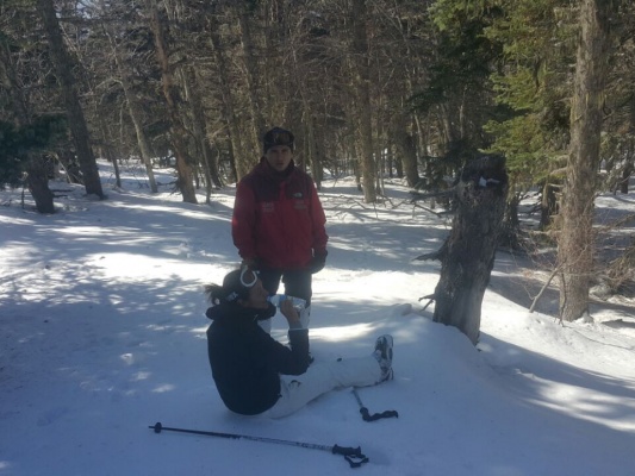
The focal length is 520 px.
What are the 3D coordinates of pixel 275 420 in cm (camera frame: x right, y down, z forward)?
(-31, 134, 380)

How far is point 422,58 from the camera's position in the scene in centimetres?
1715

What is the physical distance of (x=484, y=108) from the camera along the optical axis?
544 inches

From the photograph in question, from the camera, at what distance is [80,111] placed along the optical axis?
15.3 metres

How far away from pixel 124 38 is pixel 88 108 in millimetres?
3788

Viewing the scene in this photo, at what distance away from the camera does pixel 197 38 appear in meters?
17.7

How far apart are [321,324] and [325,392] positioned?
2.97 m

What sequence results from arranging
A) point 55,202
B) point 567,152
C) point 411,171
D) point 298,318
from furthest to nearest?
point 411,171
point 55,202
point 567,152
point 298,318

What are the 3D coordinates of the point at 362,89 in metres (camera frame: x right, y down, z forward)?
(1.56, -5.14, 18.04)

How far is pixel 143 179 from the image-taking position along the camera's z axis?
31.9 meters

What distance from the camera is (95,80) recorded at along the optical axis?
19.4 meters

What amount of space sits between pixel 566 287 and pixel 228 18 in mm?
12782

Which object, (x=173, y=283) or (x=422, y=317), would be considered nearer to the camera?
(x=422, y=317)

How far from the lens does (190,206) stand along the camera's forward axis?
53.3 feet

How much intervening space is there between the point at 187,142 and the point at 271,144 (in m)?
18.8

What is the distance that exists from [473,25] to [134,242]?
9.41m

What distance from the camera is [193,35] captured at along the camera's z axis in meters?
16.8

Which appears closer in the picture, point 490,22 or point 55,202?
point 490,22

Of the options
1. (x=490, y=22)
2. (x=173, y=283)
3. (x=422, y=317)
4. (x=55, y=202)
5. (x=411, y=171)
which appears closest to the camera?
(x=422, y=317)

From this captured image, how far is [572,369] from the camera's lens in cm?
629

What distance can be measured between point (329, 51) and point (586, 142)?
30.2 feet

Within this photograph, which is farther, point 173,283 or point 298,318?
point 173,283

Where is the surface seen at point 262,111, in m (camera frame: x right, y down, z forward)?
(-1.85, -4.27, 17.44)
